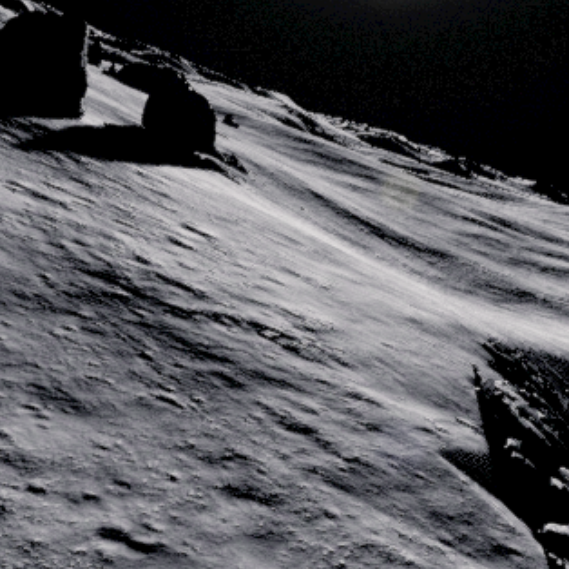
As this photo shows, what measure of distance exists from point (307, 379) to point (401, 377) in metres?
3.95

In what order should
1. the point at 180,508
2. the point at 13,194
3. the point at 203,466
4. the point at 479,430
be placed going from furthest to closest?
the point at 13,194
the point at 479,430
the point at 203,466
the point at 180,508

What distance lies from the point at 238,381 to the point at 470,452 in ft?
21.4

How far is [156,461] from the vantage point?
11.1m

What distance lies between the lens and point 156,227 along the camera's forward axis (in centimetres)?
2497

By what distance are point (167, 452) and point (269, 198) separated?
4852 centimetres

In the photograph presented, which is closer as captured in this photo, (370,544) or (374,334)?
(370,544)

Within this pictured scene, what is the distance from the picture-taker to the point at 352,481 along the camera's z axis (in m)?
12.0

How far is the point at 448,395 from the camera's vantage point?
18591 mm

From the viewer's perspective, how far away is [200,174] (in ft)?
154

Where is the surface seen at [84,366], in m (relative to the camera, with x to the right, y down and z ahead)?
(-4.12, 1.81, 13.49)

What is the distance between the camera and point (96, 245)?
20.6 m

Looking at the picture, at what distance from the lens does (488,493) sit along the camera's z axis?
13.9 metres

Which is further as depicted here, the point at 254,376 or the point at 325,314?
the point at 325,314

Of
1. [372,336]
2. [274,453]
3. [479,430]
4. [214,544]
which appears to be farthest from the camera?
[372,336]

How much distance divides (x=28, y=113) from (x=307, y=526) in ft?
112

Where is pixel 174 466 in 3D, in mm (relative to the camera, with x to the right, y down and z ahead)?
(-1885, 3328, 11024)

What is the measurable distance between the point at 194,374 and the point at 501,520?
26.0 ft

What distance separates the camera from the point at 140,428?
1189 centimetres

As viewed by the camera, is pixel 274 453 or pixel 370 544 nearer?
pixel 370 544

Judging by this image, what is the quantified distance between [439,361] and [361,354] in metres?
3.84

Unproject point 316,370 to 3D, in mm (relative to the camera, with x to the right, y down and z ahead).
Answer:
(996, 2507, 16750)

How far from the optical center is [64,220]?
2189 cm
